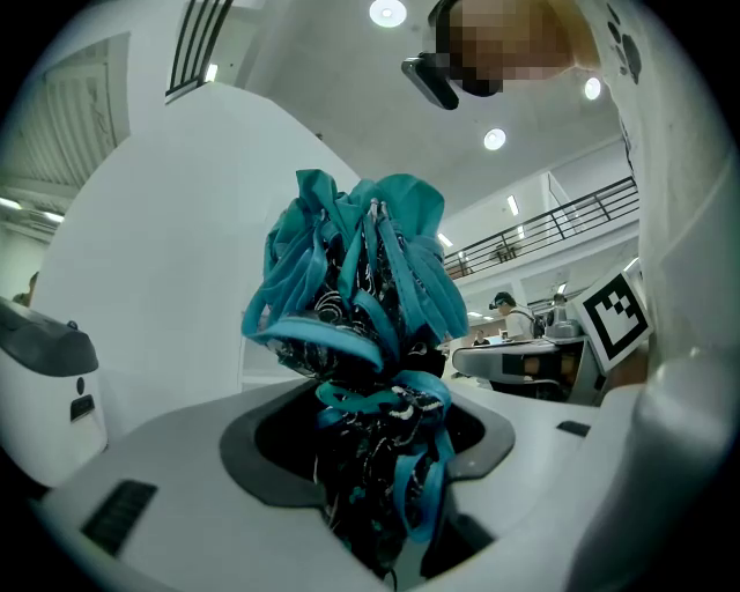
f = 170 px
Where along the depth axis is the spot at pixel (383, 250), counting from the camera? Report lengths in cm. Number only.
9.1

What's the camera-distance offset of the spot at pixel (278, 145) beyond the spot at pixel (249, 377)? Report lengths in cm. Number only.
56.7

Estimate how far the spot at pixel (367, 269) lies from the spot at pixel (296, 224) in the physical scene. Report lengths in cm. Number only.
5.0

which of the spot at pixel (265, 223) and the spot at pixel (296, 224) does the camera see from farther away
spot at pixel (265, 223)

